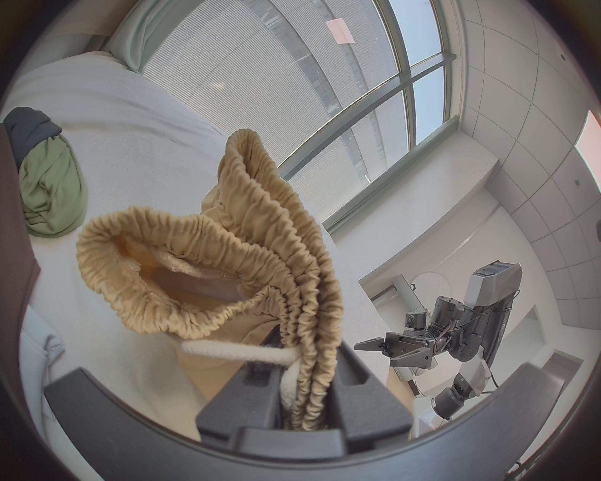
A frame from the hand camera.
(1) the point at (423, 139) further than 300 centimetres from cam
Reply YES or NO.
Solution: NO
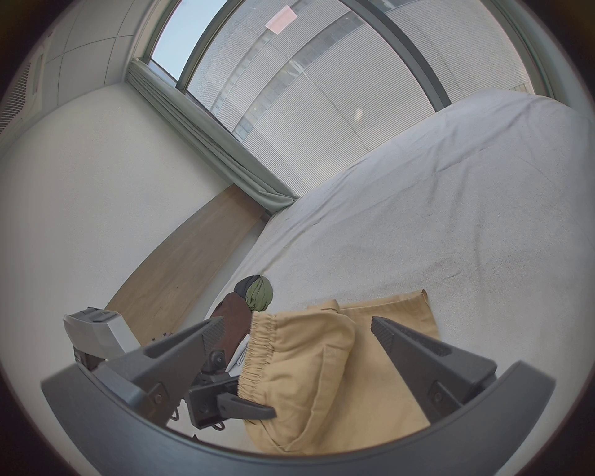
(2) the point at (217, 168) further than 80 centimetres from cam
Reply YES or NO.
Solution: YES
